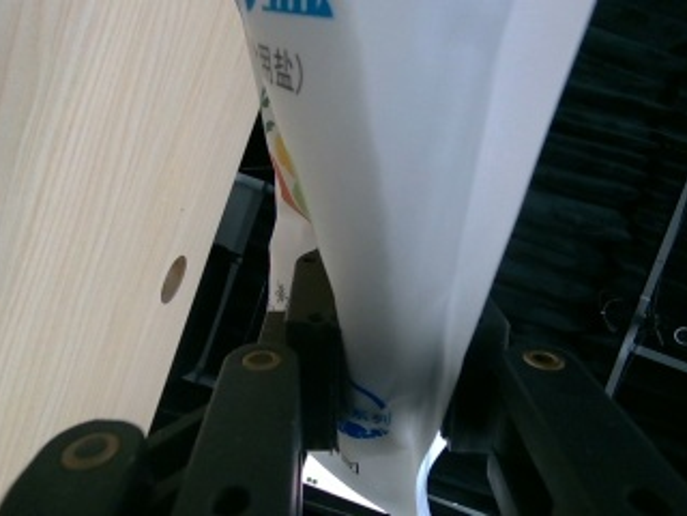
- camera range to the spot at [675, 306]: 154.3 cm.
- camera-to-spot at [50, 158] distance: 21.9 cm.
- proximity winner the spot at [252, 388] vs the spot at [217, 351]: The spot at [252, 388].
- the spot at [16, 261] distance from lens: 22.1 cm.
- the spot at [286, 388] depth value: 6.8 cm.
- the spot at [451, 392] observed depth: 8.2 cm.
